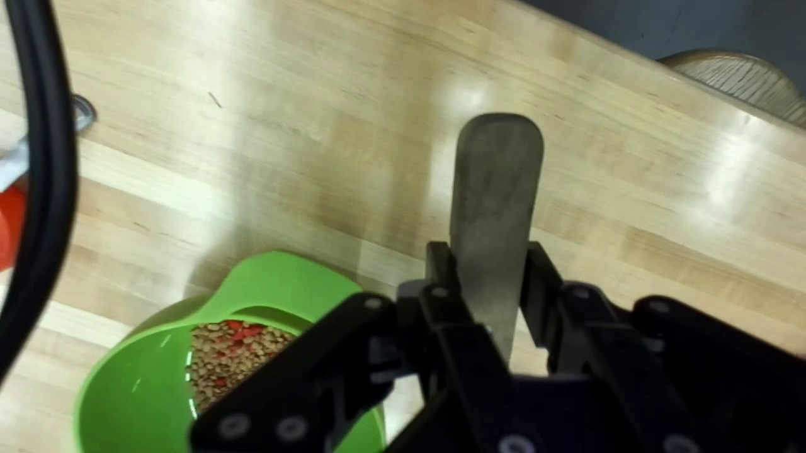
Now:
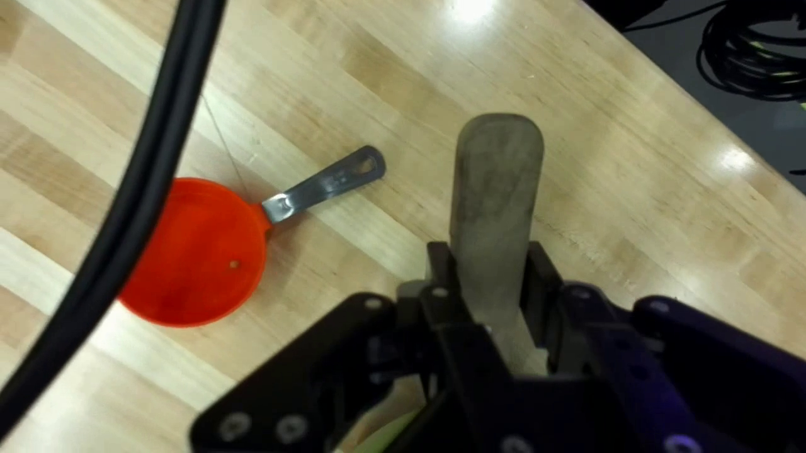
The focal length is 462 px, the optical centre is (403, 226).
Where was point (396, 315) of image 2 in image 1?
on the gripper
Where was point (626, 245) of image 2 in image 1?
[345, 119]
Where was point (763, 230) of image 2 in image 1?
[490, 63]
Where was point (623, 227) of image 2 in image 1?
[335, 102]
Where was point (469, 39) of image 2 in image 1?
out of view
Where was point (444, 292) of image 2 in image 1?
on the gripper
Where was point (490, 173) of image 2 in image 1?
moved
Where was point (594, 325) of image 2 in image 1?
on the gripper
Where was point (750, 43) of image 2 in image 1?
out of view
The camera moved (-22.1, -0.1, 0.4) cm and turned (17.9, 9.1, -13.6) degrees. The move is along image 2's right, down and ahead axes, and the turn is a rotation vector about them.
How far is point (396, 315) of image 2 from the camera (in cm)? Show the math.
Same point in image 1: it moves with the camera, so can't triangulate
Depth by eye: about 12.5 cm
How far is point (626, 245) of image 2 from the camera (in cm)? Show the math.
Same point in image 1: (345, 119)
Lens distortion: small
With the camera's turn undone = (345, 119) rotated by (-17.9, -9.1, 13.6) degrees = (281, 244)
Parallax in x = 281 - 626 = -345 px
Pixels from centre = 281 - 403 = -122 px
Depth = (focal length * move right - pixels from centre * move ahead) / parallax = (462 * (-22.1) - (-122) * 0.4) / (-345) = (-10210.2 - (-48.8)) / (-345) = -10161.4 / (-345) = 29.5 cm
